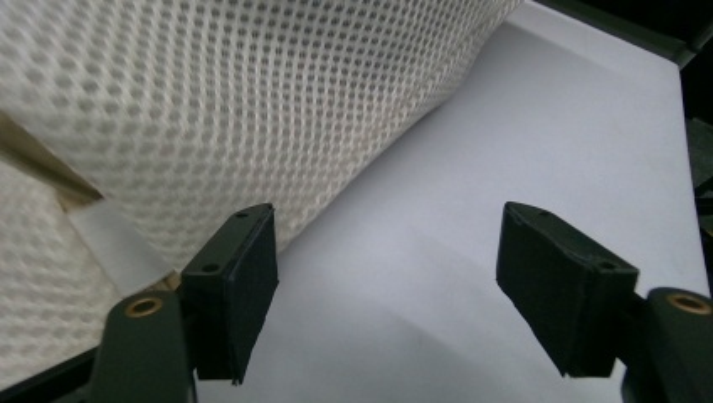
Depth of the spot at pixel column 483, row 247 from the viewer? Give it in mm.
That's 167 millimeters.
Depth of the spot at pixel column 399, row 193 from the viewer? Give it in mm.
That's 177 millimeters.
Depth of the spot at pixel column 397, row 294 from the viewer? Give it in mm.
That's 142 millimeters.
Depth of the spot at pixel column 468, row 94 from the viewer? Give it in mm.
That's 250 millimeters.
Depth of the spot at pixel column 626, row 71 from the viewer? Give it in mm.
That's 341 millimeters.
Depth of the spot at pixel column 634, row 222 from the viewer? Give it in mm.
That's 203 millimeters.
